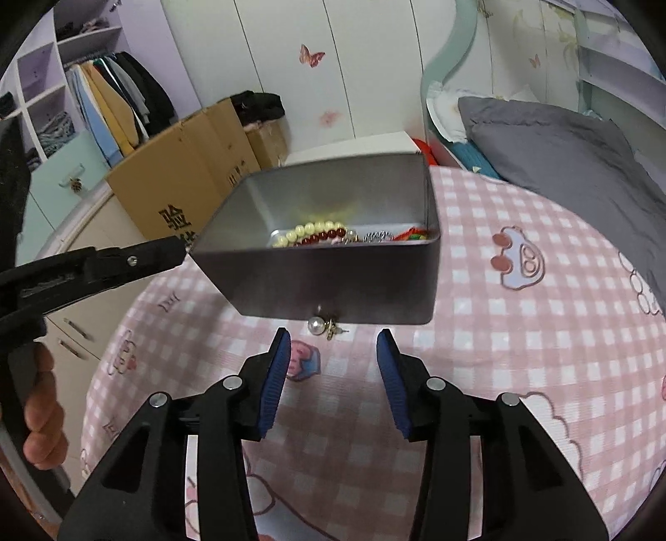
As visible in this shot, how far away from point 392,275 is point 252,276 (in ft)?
0.26

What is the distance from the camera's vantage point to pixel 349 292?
0.444ft

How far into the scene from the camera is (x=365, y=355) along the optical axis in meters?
0.14

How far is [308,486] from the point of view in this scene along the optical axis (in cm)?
9.8

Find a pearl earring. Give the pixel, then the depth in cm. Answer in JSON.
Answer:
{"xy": [323, 326], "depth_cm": 16.1}

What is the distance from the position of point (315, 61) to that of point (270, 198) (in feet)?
3.80

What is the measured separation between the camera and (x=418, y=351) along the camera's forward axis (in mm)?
137

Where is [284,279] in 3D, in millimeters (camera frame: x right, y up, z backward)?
(-25, -4, -138)

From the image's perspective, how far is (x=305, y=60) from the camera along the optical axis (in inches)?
35.57

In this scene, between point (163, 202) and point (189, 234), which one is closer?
point (163, 202)

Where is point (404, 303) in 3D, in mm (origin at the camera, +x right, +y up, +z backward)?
(39, -17, -134)

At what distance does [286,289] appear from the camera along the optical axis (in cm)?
14.5

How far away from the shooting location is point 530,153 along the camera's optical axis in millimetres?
594

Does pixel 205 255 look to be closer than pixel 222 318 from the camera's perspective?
Yes

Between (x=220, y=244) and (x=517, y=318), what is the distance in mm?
204

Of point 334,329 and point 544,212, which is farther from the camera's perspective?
point 544,212

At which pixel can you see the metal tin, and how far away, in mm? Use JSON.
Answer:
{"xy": [333, 270], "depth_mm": 124}

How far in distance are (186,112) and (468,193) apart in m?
1.39

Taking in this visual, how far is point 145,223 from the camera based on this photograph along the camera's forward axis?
2.480ft

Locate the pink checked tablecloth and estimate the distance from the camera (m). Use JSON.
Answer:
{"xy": [520, 333], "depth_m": 0.123}
